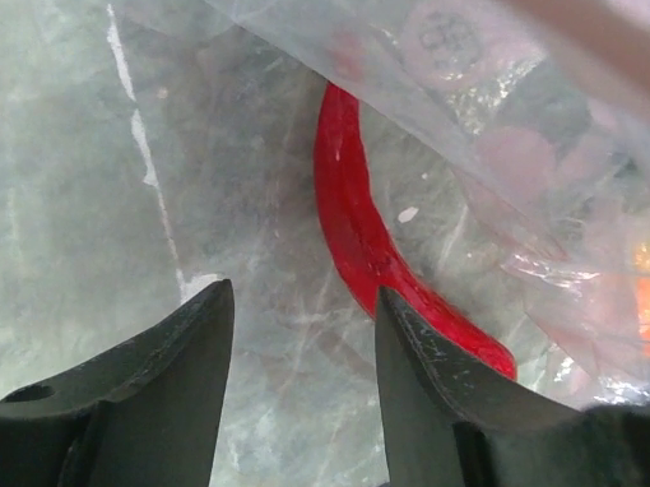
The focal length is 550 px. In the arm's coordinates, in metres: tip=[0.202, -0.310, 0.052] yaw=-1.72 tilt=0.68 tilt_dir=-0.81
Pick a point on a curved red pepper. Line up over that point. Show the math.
Curved red pepper: at (371, 267)
Going straight down, the gripper lands at: (255, 244)
Gap right in the image ~ 0.040 m
Gap up in the image ~ -0.013 m
Image right, in the arm's axes = (cos(yaw), sin(yaw)) = (cos(-1.72), sin(-1.72)) = (-0.149, -0.989)
Image up, in the arm's axes = (-sin(yaw), cos(yaw)) = (0.989, -0.149)
Move = gap right * image right + gap up * image up = 0.040 * (-0.149, -0.989) + (-0.013) * (0.989, -0.149) = (-0.019, -0.038) m
Goal = tip + move = (0.202, -0.310) + (-0.019, -0.038) = (0.183, -0.348) m
Length of the move = sqrt((-0.019)**2 + (-0.038)**2) = 0.042 m
Lined up to begin with (within 0.02 m)? 0.042 >= 0.02, so no
